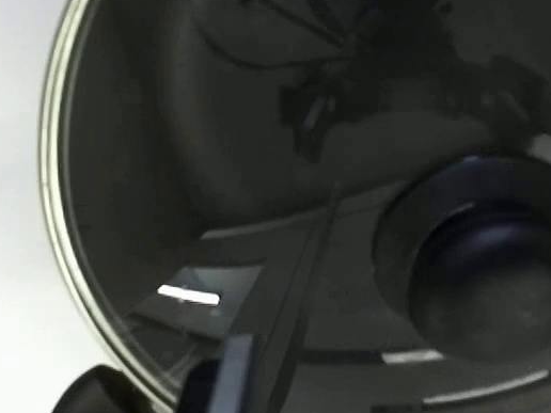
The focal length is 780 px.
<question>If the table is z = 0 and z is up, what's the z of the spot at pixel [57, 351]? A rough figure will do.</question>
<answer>0 mm</answer>
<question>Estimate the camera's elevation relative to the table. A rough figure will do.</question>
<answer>317 mm</answer>
